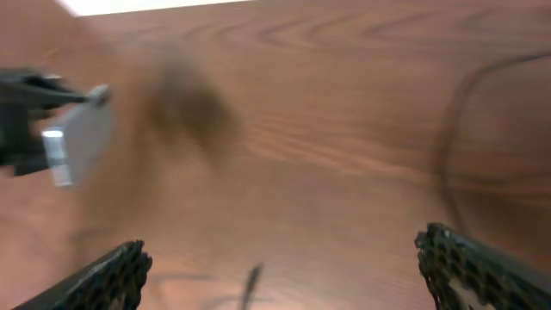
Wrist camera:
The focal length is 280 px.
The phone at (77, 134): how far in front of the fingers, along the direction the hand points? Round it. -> 8 in
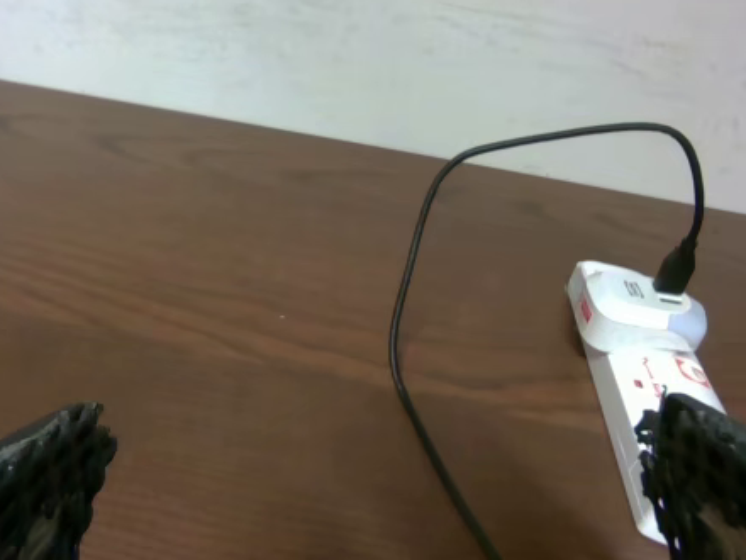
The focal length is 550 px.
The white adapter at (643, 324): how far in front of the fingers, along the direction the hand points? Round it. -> 8 in
